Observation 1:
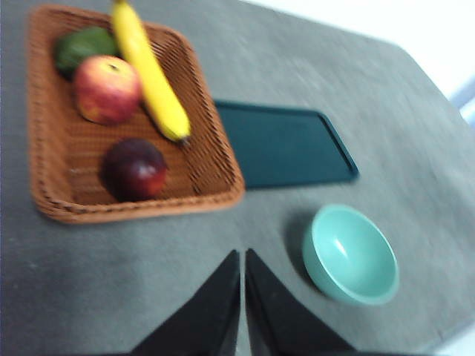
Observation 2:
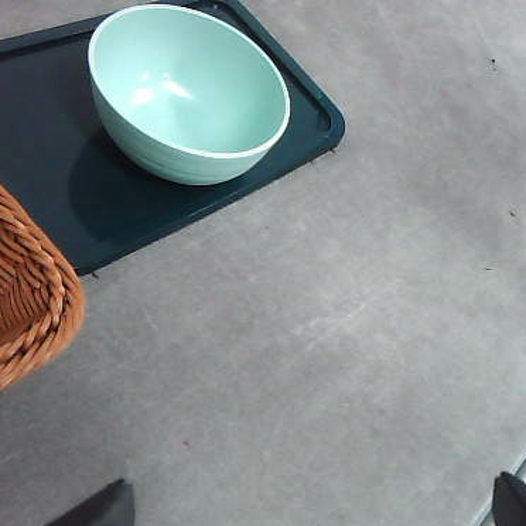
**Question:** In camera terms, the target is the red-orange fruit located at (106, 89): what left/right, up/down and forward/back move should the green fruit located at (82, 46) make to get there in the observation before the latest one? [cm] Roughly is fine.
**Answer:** right: 4, down: 6 and back: 3

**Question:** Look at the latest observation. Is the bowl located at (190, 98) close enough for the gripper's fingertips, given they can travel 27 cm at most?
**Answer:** nope

